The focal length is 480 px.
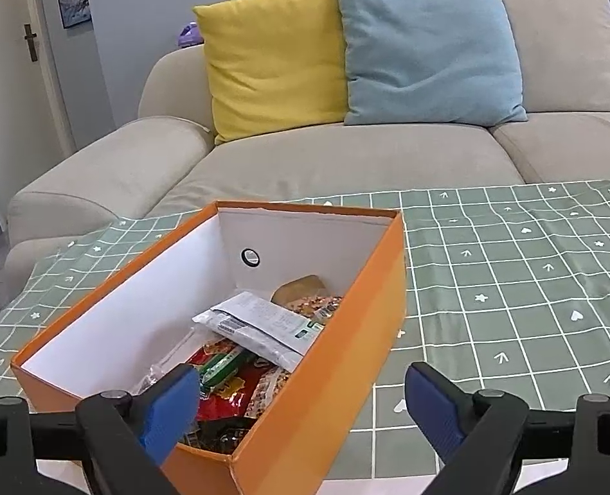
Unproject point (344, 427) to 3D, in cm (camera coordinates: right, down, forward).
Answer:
(3.0, 13.7, 34.8)

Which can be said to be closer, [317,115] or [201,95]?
[317,115]

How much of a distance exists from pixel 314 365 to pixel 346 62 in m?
1.02

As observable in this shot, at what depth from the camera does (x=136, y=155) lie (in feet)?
3.50

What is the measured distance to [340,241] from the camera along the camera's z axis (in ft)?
1.58

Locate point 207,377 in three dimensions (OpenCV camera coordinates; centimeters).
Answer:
(-7.8, 10.3, 36.8)

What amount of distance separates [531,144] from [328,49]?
1.864 feet

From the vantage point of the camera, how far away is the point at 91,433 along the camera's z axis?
8.0 cm

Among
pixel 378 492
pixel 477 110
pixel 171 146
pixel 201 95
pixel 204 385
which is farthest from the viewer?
pixel 201 95

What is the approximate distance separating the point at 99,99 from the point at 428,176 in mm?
2438

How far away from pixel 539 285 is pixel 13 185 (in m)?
2.66

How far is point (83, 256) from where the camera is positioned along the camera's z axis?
73.1 centimetres

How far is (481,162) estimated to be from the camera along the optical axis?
84.4cm

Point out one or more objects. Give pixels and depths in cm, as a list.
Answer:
- orange box [332, 407]: 32.0 cm
- red wrappers [234, 384]: 38.7 cm
- white snack packet [261, 320]: 39.9 cm

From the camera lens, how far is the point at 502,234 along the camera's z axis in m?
0.61

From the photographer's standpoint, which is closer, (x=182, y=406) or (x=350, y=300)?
(x=182, y=406)

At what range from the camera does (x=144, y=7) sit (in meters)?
1.46

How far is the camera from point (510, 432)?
8.0 cm
